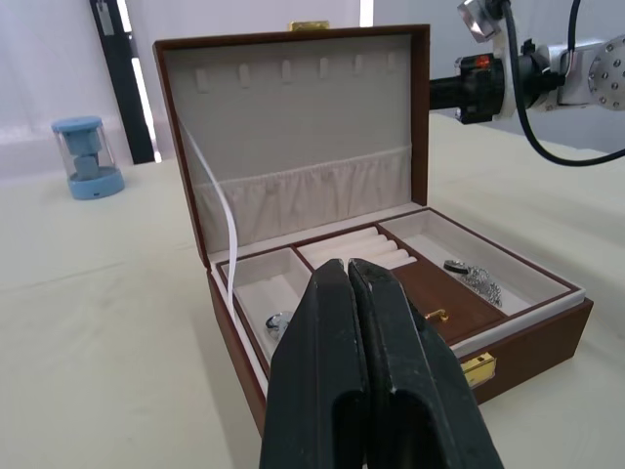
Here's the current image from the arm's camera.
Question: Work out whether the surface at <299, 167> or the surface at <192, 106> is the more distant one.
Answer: The surface at <299, 167>.

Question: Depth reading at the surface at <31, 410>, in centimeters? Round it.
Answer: ~26 centimeters.

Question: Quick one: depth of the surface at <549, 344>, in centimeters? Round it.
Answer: ~25 centimeters.

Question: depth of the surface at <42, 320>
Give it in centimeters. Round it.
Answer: ~34 centimeters.

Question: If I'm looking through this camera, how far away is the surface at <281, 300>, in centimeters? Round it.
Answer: ~30 centimeters.

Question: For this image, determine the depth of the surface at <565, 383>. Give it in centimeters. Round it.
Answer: ~26 centimeters.

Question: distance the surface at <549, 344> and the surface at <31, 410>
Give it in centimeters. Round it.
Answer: ~35 centimeters.

